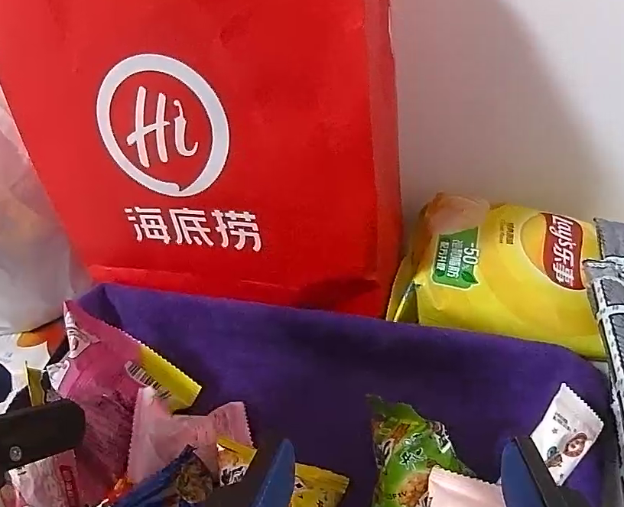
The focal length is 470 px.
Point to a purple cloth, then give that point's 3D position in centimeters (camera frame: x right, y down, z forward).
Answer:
[389,357], at (4.5, 6.0, 26.6)

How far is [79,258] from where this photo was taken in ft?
1.170

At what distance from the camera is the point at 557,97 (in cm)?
28.4

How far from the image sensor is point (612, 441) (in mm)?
198

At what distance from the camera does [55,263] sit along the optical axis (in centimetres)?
34.2

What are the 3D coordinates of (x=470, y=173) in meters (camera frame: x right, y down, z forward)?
(0.116, -0.063, 0.337)

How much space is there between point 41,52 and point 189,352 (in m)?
0.214

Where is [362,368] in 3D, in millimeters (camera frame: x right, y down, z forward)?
(30, 68, 273)

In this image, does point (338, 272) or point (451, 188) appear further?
point (451, 188)

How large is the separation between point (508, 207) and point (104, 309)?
29.9 centimetres

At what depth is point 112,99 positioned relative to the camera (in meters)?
0.228

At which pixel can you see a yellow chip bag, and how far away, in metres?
[504,281], 0.268 metres

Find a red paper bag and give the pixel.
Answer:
(221, 112)

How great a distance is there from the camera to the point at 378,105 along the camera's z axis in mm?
210

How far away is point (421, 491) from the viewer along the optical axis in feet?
0.592

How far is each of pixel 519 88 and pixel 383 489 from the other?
0.267 m

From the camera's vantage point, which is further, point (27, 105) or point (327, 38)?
point (27, 105)

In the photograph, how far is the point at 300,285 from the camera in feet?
0.908

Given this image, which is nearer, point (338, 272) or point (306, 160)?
point (306, 160)

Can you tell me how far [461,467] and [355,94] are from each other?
176mm
